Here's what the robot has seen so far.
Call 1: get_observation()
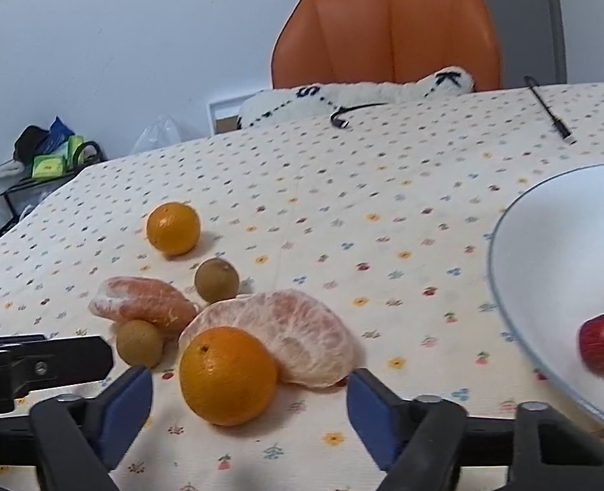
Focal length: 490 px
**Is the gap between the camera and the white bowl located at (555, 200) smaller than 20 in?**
yes

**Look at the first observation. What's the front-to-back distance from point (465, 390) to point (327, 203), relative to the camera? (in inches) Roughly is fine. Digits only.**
7

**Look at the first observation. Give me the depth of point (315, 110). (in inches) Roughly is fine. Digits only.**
35

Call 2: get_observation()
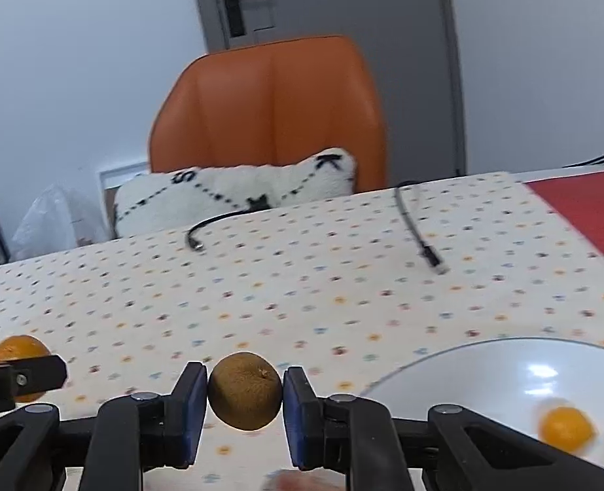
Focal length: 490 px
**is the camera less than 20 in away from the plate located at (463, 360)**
yes

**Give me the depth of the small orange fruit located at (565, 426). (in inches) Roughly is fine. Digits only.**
8

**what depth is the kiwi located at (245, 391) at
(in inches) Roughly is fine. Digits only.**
5

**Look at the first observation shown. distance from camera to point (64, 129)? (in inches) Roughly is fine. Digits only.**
71

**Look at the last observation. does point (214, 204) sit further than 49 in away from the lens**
no

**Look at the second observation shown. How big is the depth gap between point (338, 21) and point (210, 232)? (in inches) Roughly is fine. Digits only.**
41

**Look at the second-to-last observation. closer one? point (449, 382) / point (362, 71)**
point (449, 382)

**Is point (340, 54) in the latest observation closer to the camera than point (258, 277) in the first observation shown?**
no

